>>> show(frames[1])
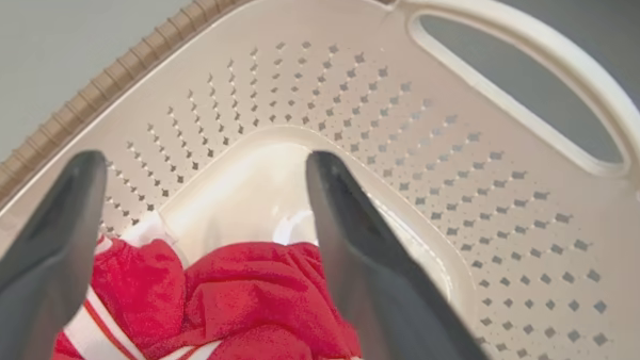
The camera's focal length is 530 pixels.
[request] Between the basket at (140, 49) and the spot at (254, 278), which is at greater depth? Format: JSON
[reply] {"estimate": "spot at (254, 278)"}
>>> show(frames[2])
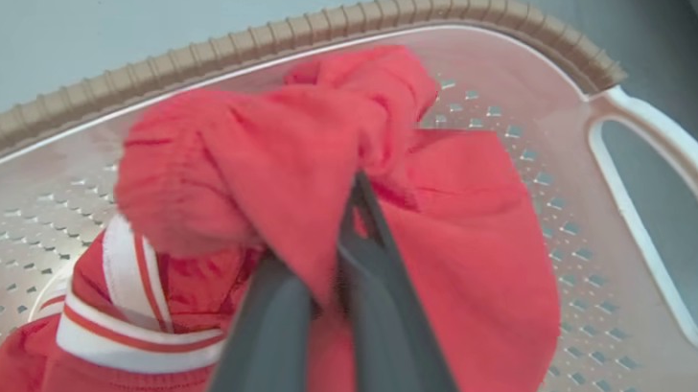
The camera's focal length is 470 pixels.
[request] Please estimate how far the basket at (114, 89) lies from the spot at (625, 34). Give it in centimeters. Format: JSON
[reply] {"estimate_cm": 38.8}
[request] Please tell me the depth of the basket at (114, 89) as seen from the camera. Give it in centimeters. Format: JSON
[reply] {"estimate_cm": 14.7}
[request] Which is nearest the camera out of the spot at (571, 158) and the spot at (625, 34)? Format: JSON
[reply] {"estimate": "spot at (571, 158)"}
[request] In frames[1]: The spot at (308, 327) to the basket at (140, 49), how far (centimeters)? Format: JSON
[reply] {"estimate_cm": 16.3}
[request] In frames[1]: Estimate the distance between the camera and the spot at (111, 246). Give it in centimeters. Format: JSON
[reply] {"estimate_cm": 26.6}
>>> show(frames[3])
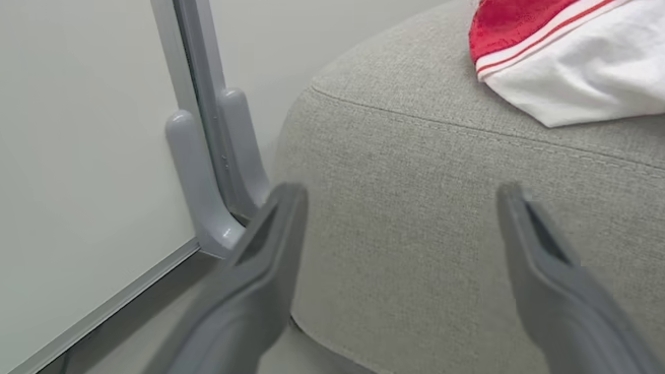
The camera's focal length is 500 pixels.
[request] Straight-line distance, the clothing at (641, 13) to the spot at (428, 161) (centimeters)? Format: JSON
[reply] {"estimate_cm": 14.1}
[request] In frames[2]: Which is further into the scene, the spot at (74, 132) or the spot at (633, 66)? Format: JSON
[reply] {"estimate": "spot at (633, 66)"}
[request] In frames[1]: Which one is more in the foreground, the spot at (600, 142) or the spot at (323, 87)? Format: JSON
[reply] {"estimate": "spot at (323, 87)"}
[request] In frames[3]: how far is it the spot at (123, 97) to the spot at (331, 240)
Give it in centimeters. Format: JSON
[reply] {"estimate_cm": 29.6}
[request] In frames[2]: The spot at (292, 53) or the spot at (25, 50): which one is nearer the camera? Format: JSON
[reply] {"estimate": "spot at (292, 53)"}
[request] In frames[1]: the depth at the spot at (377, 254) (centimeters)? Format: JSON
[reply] {"estimate_cm": 8.0}
